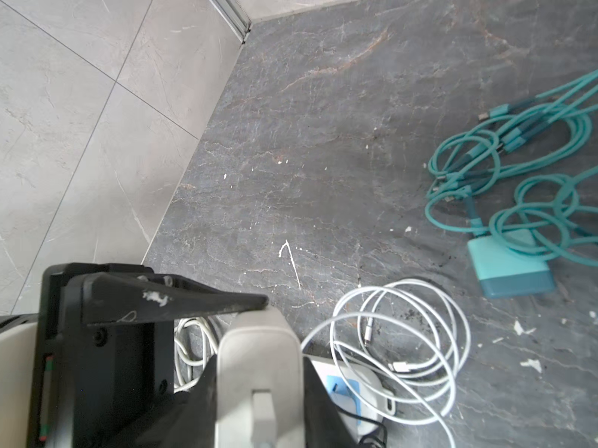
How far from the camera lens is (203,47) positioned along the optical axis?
0.58 metres

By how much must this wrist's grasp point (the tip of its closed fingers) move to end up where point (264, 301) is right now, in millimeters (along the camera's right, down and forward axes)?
(-2, -16, 23)

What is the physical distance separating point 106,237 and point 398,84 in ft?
2.15

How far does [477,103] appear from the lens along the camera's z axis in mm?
292

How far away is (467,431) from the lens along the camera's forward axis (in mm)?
228

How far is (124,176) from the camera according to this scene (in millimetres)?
535

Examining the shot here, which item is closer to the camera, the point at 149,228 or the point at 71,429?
the point at 71,429

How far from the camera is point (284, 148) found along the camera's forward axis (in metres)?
0.41

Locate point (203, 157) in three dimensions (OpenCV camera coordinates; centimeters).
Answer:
(-21.5, -13.9, 53.3)

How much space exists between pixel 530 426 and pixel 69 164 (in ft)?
2.38

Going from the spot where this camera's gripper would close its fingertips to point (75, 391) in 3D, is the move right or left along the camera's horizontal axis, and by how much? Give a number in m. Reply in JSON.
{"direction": "left", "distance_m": 0.076}

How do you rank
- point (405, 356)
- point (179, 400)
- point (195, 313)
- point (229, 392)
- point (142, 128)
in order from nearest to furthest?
1. point (229, 392)
2. point (195, 313)
3. point (179, 400)
4. point (405, 356)
5. point (142, 128)

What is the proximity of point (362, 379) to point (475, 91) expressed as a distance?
0.30 meters

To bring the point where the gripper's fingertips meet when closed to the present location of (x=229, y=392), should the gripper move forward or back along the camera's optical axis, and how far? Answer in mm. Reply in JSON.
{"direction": "back", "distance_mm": 17}

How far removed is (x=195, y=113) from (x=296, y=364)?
67.5 centimetres

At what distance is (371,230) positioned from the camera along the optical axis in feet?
1.02

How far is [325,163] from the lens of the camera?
0.37m

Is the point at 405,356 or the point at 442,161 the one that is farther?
the point at 442,161

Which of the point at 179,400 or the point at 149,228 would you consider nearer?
the point at 179,400

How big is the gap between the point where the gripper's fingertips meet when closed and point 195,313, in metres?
0.04

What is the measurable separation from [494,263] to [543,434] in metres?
0.12

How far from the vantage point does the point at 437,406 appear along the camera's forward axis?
24.0 centimetres

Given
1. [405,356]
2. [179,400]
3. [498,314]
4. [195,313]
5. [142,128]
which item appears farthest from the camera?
[142,128]

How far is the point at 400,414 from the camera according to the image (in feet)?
0.82

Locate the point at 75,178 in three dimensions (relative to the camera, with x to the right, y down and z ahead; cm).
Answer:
(-47.1, -9.0, 46.3)

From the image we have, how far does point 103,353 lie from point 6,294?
0.61 meters

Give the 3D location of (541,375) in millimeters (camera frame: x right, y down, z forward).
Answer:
(179, 107, 219)
